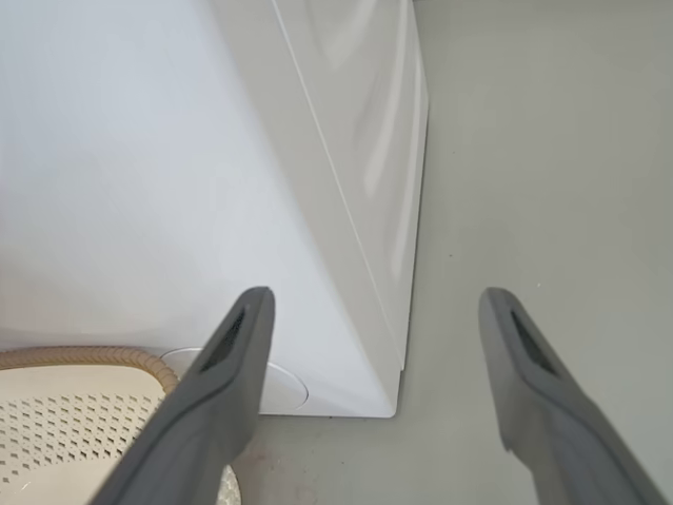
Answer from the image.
Operator: As seen in the photo, which lies farther from the camera: the surface at (12, 272) or the surface at (224, 115)?
Robot: The surface at (12, 272).
Operator: How far is the surface at (416, 128) from where the picture was taken? Measure in mm.
Robot: 532 mm.
Operator: Can you tell how far the surface at (507, 63) is from the camera? Measure in mm.
Robot: 667 mm.
Operator: Estimate depth: the surface at (667, 57). Measure in mm.
Robot: 582 mm.
Operator: What distance is the surface at (57, 164) from the camera at? Measure in mm.
Robot: 220 mm.
Operator: is the surface at (491, 499) closer than 600 mm to the camera
Robot: Yes.
